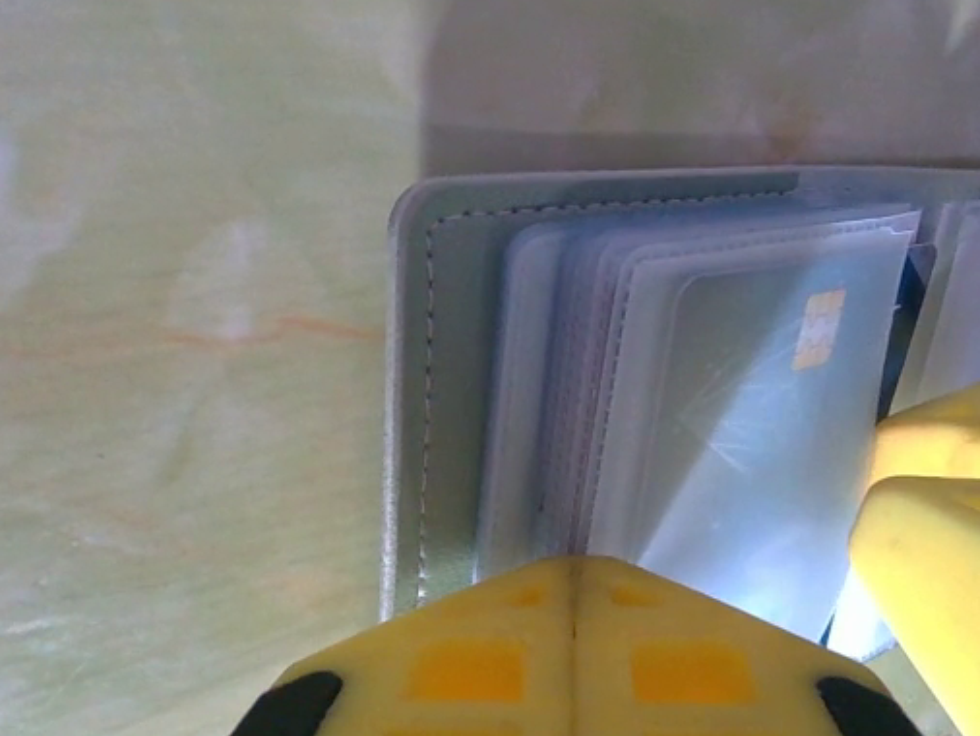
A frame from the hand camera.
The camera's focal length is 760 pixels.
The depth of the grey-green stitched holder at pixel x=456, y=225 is 3 inches.
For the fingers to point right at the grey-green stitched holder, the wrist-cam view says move up.
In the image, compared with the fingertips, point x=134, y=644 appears lower.
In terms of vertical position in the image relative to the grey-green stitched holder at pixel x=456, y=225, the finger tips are further down.
